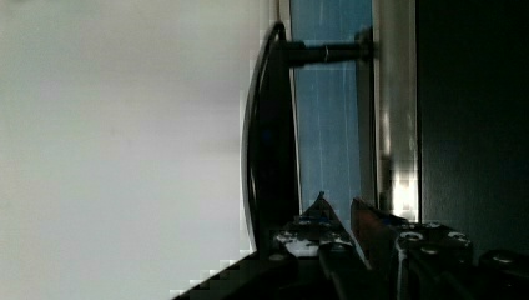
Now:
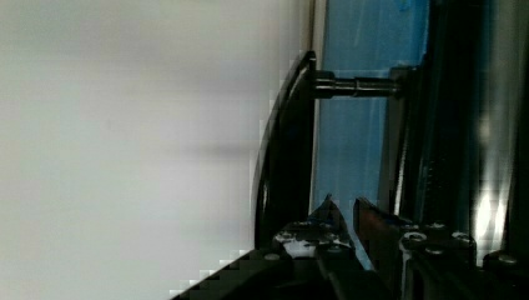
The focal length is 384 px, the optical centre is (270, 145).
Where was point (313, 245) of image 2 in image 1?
on the gripper
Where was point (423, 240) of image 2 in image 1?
on the gripper
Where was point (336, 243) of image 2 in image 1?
on the gripper
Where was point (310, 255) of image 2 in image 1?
on the gripper
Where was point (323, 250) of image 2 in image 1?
on the gripper
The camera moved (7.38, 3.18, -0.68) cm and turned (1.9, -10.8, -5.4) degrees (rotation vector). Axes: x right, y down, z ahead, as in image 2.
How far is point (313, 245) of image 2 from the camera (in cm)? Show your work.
Match in image 1: it moves with the camera, so can't triangulate
Depth by eye: about 11.4 cm
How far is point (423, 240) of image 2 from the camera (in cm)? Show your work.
Match in image 1: it moves with the camera, so can't triangulate
Depth by eye: about 12.3 cm
